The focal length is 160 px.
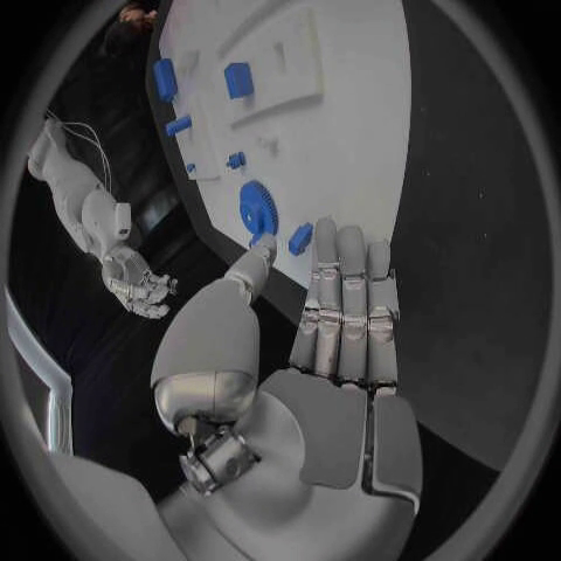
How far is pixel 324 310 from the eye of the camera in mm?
98

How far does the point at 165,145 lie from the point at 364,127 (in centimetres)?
64.4

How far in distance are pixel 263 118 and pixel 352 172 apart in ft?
0.281

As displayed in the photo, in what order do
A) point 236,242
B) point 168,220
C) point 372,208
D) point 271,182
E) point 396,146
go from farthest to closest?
point 168,220
point 236,242
point 271,182
point 372,208
point 396,146

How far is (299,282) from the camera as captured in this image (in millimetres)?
206

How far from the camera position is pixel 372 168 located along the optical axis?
0.078m

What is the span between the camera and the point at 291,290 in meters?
0.243

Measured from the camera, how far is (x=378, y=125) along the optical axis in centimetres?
6.1

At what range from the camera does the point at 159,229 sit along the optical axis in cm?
99.7

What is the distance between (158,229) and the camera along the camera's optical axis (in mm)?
990

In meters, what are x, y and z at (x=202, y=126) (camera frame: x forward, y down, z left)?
(0.161, -0.173, 0.112)

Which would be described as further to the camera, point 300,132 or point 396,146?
point 300,132

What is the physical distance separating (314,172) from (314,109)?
0.126ft

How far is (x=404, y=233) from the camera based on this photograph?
8.6 centimetres

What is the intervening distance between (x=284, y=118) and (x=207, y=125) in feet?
0.454

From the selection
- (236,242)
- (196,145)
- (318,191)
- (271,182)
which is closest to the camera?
(318,191)

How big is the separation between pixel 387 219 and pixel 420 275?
0.144 ft

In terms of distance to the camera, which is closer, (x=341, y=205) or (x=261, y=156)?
(x=341, y=205)

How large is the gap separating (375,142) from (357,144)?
0.48 inches

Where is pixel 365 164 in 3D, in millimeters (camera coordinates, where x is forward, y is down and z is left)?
(79, -59, -52)

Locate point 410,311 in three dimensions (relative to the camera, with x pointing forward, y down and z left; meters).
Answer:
(0.109, 0.021, -0.113)

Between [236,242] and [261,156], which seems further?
[236,242]

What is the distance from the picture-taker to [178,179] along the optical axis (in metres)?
0.448
